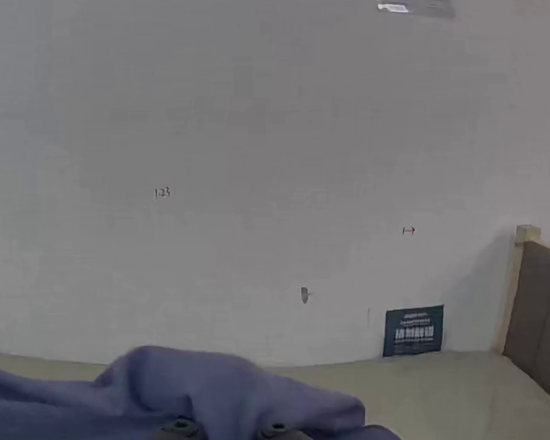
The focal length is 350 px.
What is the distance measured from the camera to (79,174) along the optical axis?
0.80 m

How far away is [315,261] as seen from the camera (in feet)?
2.82

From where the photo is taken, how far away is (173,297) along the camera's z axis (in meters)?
0.86

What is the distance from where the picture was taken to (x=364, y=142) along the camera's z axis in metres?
0.82

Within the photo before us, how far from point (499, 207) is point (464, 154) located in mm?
183

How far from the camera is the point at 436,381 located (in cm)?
73.3

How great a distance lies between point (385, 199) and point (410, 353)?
43.1 cm

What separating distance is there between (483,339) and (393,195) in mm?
540

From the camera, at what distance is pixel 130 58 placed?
0.76m

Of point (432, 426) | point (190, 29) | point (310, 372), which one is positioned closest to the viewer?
point (432, 426)

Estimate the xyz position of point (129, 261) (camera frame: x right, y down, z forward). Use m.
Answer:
(-0.374, 0.103, 0.842)

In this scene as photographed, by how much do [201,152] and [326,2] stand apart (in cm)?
48.6

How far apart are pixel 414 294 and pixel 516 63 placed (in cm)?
71.6

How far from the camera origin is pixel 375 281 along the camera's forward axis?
873 mm

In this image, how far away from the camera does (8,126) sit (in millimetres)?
767

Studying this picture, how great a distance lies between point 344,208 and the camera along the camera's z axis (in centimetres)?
84.1

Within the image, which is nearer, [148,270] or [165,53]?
[165,53]

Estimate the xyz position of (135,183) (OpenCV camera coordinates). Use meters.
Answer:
(-0.340, -0.093, 0.812)

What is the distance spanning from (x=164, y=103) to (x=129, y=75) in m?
0.12

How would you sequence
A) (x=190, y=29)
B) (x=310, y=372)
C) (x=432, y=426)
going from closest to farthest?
(x=432, y=426), (x=190, y=29), (x=310, y=372)

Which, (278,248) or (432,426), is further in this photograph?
(278,248)

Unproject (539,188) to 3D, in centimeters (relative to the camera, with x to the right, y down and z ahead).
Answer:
(77.2, -10.9, 84.0)

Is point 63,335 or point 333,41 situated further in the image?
point 63,335
